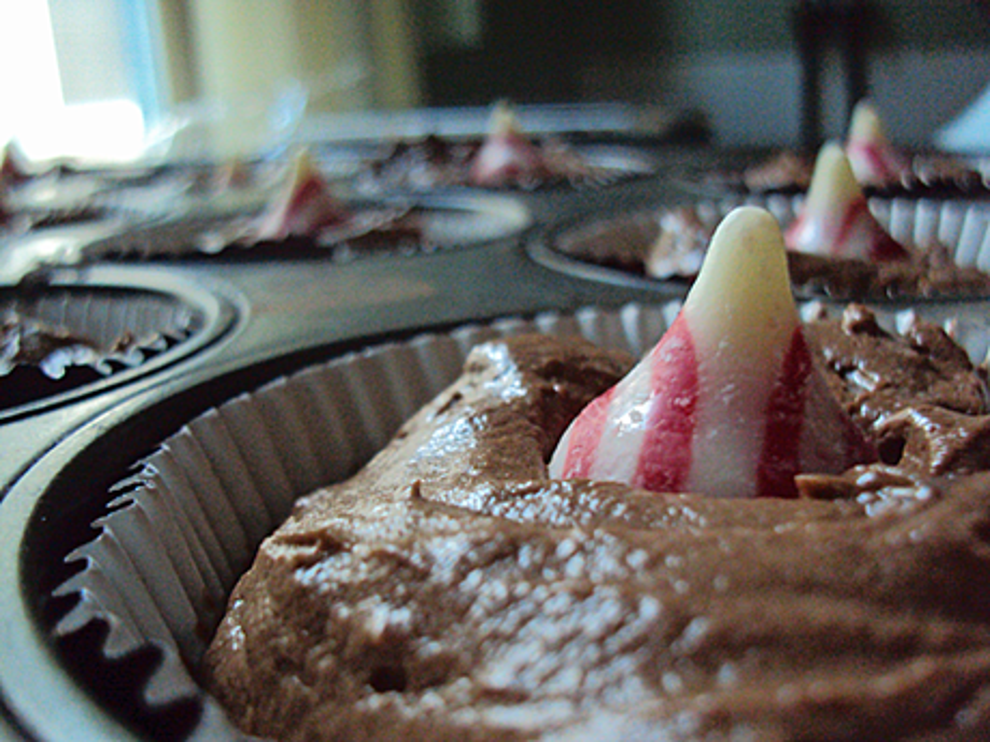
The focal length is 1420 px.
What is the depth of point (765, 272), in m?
0.095
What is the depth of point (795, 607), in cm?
7.8
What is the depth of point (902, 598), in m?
0.079
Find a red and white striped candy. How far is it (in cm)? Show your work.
Pixel: (722, 388)
Opposite edges: (644, 487), (790, 297)
Size in pixels = √((790 - 644)² + (487 - 297)²) = 240 px
Physical size ≈ 1.6 cm
Depth = focal length × physical size / size in pixels = 1420 × 1.6 / 240 = 9.5 cm
